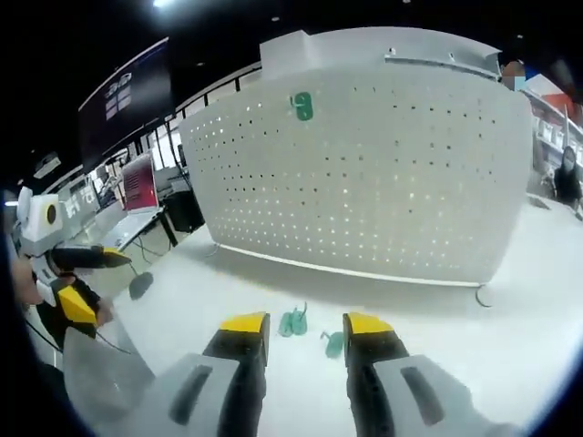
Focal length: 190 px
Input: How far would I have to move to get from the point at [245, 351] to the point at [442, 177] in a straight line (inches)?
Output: Around 11.5 inches.
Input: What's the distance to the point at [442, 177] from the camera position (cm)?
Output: About 21.6 centimetres.
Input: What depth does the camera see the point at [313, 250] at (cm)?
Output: Close to 38.5 centimetres.
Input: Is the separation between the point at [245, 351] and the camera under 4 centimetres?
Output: no
